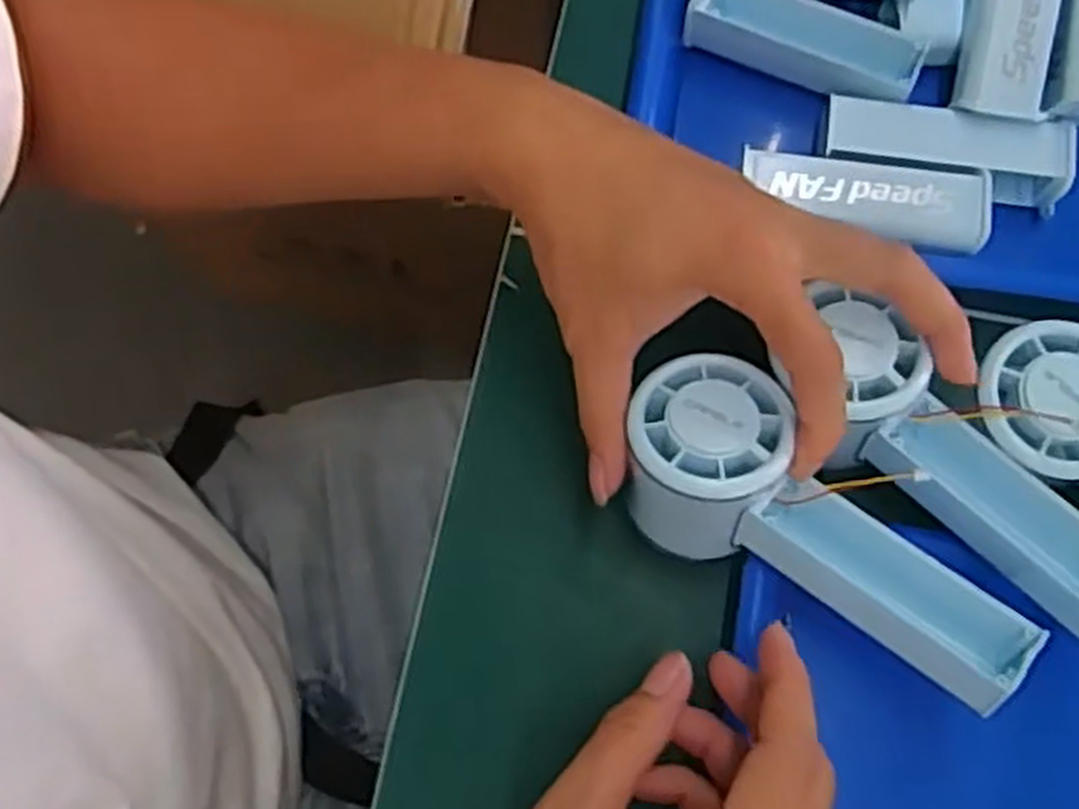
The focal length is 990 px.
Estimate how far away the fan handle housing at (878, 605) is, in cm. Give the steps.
Opposite edges: (752, 506), (1020, 684)
Real size ≈ 10.8 cm
Size in pixels = √((1020 - 752)² + (684 - 506)²) = 322 px
Depth = focal length · real size / size in pixels = 990 · 10.8 / 322 = 33.2 cm
